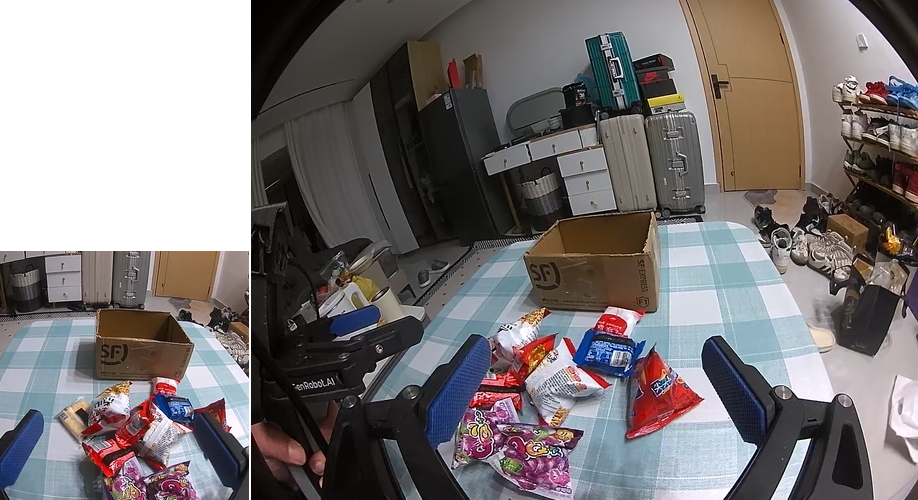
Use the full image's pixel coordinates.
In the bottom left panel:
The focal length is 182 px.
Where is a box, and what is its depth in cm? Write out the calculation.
Position in the image: (141, 349)
Edge pixels: (95, 343), (194, 347)
Size in pixels = √((194 − 95)² + (347 − 343)²) = 99 px
Actual size ≈ 20.0 cm
Distance from the camera = focal length × actual size ÷ size in pixels = 182 × 20.0 ÷ 99 = 36.8 cm
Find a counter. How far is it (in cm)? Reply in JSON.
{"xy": [35, 363], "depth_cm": 43.1}
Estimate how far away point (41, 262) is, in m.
1.756
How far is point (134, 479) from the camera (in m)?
0.197
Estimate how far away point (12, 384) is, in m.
0.368
